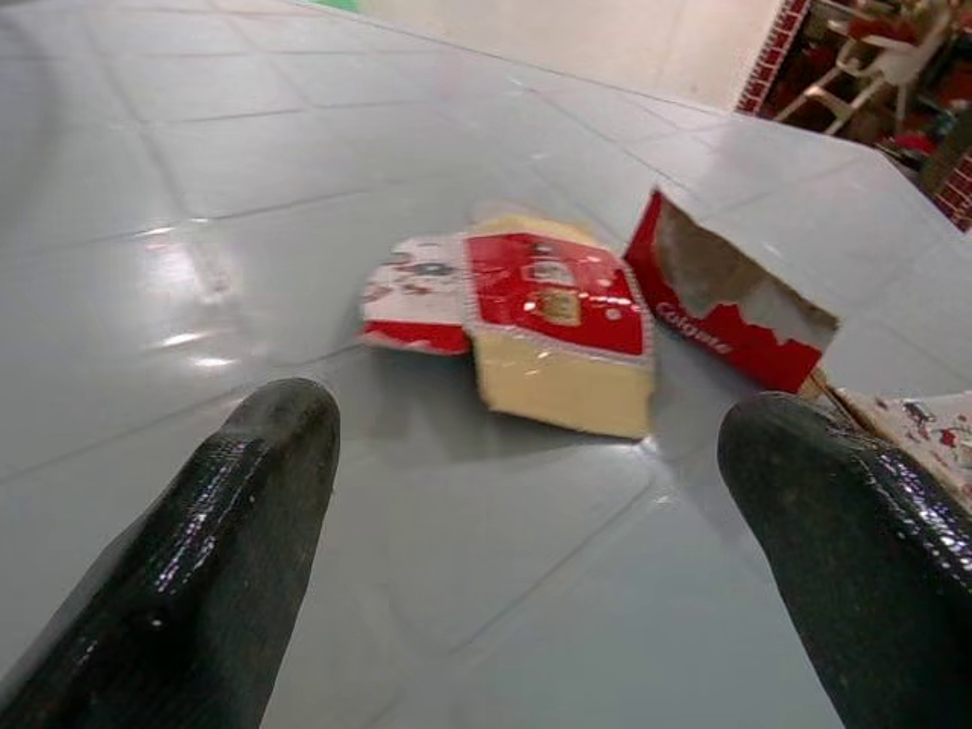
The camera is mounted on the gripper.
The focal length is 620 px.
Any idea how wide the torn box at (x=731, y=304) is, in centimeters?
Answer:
Approx. 4.2 centimeters
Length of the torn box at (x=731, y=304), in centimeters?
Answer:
Approx. 10.0 centimeters
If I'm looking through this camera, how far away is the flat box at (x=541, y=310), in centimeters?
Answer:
Approx. 23.9 centimeters
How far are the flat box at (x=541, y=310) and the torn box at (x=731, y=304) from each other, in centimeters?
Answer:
Approx. 8.1 centimeters
